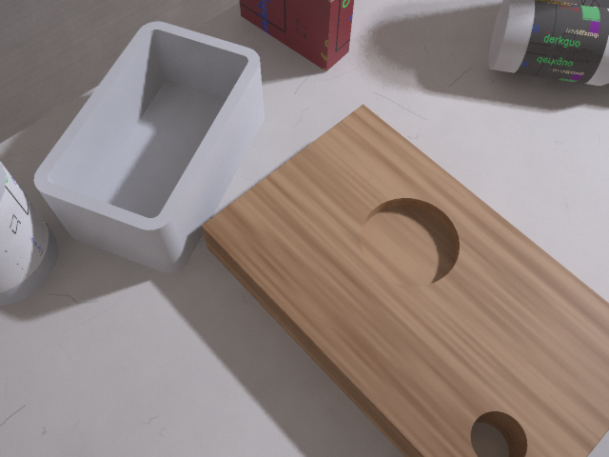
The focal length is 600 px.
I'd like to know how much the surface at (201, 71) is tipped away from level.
90 deg
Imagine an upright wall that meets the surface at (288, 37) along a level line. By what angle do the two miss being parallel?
0 deg
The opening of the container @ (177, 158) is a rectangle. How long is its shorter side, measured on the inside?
0.06 m
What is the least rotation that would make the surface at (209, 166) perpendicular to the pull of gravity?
90 deg
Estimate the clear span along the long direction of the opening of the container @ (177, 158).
0.11 m
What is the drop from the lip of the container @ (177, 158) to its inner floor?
0.04 m
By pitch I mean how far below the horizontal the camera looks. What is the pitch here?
62 deg
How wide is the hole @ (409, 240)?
0.05 m
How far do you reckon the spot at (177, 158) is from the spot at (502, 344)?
0.21 m
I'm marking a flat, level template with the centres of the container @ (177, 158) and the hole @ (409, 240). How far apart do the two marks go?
0.15 m
